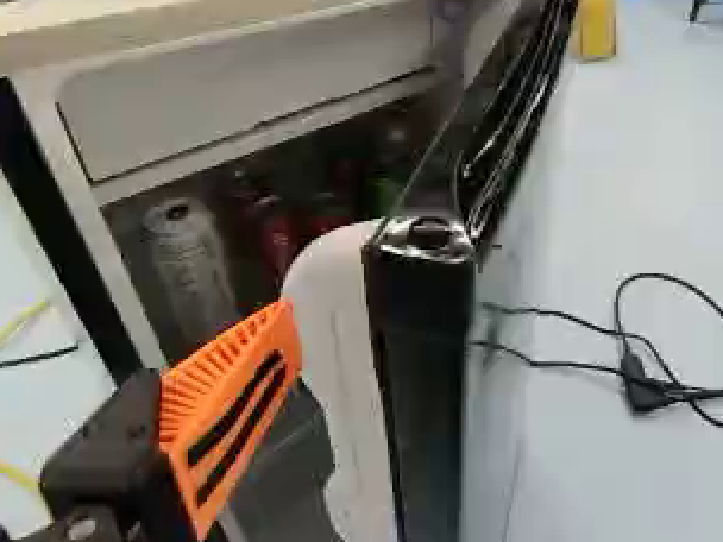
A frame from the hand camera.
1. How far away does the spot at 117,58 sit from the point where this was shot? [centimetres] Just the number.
35.3
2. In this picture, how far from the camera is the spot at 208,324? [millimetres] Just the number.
675
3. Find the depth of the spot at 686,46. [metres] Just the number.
2.266
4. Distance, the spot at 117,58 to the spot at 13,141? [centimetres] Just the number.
6.7
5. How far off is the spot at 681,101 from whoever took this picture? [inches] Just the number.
73.6
